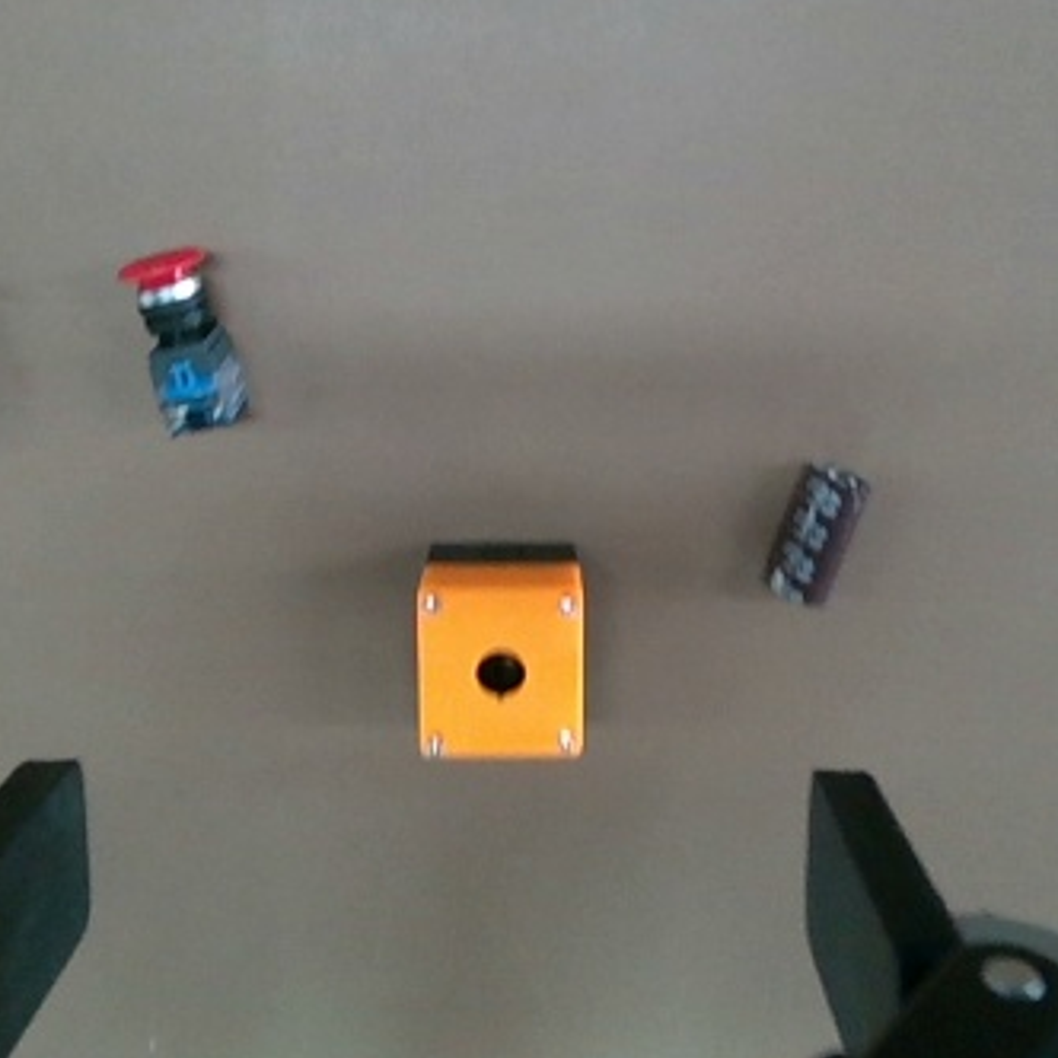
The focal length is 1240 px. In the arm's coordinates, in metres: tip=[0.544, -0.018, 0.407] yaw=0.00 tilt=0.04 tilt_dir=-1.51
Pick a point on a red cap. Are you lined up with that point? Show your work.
Red cap: pixel (160, 269)
Going straight down, the gripper lands at: (505, 344)
Offset right in the image ≈ -0.147 m
Offset up in the image ≈ 0.041 m
Image right, in the arm's axes = (cos(yaw), sin(yaw)) = (cos(0.00), sin(0.00)) = (1.000, 0.000)
Image up, in the arm's axes = (-sin(yaw), cos(yaw)) = (0.000, 1.000)
Move = offset right · image right + offset up · image up = -0.147 · (1.000, 0.000) + 0.041 · (0.000, 1.000) = (-0.147, 0.041) m
Goal = tip + move = (0.544, -0.018) + (-0.147, 0.041) = (0.397, 0.023) m
Distance to move = √((-0.147)² + 0.041²) = 0.153 m
Lined up (within 0.02 m)? 0.153 ≥ 0.02, so no
